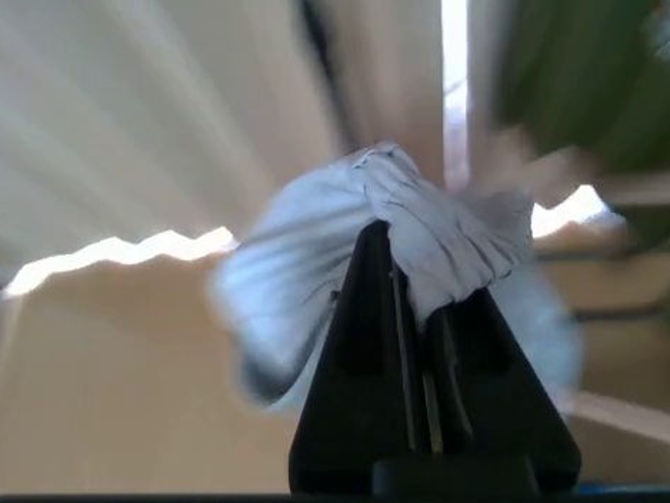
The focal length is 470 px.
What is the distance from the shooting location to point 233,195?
1.174 metres

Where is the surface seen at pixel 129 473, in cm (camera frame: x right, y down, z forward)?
(-56.0, 60.6, 129.4)

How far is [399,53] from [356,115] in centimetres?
16.4

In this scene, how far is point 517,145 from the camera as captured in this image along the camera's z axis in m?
0.907

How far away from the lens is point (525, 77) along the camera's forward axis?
705mm

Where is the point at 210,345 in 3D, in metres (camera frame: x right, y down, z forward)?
(-0.357, 0.270, 1.358)

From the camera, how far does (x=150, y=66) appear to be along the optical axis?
817 millimetres

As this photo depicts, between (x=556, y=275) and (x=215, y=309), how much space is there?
95.0 centimetres

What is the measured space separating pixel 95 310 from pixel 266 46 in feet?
3.638

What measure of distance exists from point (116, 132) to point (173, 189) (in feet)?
0.718

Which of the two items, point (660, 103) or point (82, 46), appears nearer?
point (660, 103)

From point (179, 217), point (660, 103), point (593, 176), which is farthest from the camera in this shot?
point (179, 217)

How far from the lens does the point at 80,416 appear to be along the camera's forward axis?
4.591 feet

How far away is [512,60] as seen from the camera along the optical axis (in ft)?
2.317

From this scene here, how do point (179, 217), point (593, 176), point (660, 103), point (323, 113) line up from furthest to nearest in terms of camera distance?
point (179, 217)
point (323, 113)
point (593, 176)
point (660, 103)

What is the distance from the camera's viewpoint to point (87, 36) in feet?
2.479

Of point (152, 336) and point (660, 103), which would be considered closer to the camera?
point (660, 103)

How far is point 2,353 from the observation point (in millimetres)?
1557

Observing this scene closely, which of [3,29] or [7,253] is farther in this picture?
[7,253]

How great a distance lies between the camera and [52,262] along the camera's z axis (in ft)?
4.813

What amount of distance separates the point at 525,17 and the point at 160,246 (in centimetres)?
114.8

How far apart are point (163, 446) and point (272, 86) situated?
39.54 inches

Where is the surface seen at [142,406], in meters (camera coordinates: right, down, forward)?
(-0.547, 0.441, 1.352)
